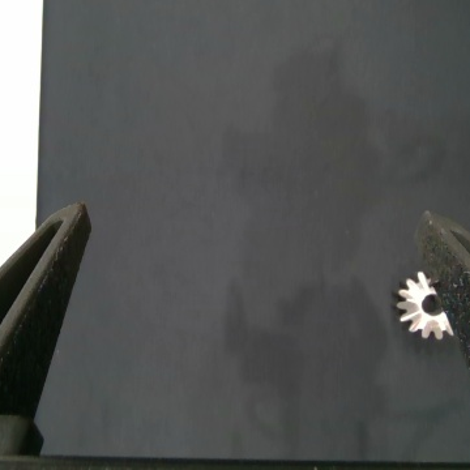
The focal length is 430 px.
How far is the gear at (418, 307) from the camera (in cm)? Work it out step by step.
True size ≈ 4.4 cm
Opposite edges: (406, 279), (430, 333)
Size in pixels = √((430 − 406)² + (333 − 279)²) = 59 px
Distance = focal length × true size ÷ size in pixels = 430 × 4.4 ÷ 59 = 32.1 cm
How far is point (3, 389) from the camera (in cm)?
7.4
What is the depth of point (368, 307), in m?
0.356
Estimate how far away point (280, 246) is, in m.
0.379
